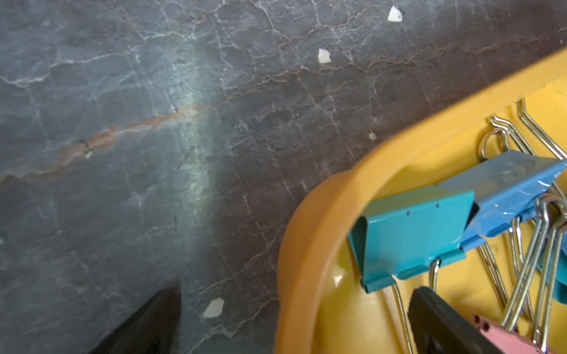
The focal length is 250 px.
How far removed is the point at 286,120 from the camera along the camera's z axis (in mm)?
114

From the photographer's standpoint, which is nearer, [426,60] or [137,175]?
[137,175]

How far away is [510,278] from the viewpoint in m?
0.135

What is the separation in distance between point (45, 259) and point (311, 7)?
14.6 centimetres

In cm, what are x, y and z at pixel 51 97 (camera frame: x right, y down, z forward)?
(-8.7, -2.8, 9.6)

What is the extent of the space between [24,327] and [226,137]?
0.093 metres

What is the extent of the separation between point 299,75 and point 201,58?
44mm

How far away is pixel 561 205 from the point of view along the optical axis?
121 mm

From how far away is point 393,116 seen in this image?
0.413ft

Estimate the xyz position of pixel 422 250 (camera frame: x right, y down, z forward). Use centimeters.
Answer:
(5.8, 2.8, 10.5)

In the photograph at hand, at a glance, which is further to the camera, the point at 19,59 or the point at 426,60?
the point at 426,60

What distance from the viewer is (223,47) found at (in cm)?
10.9

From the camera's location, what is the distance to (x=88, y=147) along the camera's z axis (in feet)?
0.323

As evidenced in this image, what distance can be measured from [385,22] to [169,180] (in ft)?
0.423

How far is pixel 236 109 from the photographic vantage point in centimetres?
11.0

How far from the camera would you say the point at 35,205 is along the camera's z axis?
9.5cm
